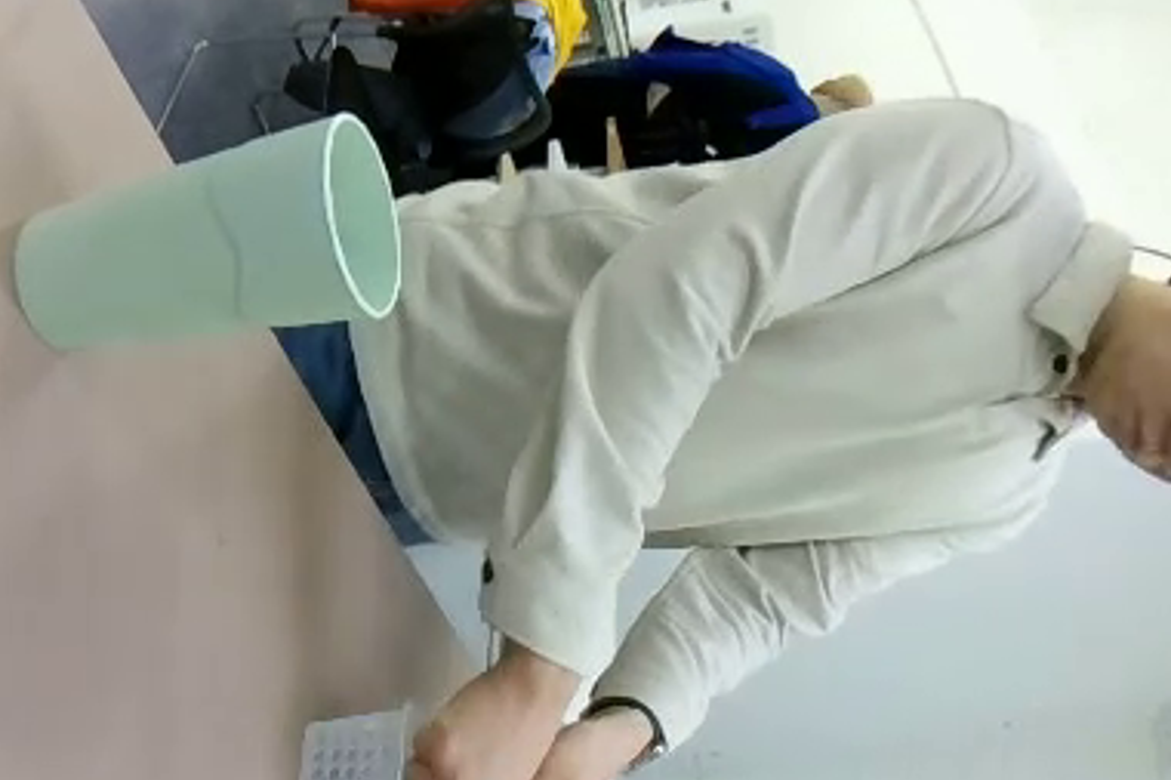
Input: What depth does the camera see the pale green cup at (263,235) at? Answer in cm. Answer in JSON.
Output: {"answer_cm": 42.6}
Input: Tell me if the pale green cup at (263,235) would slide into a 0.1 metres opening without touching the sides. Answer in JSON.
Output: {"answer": true}
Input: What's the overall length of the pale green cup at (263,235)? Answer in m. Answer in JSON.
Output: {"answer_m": 0.173}
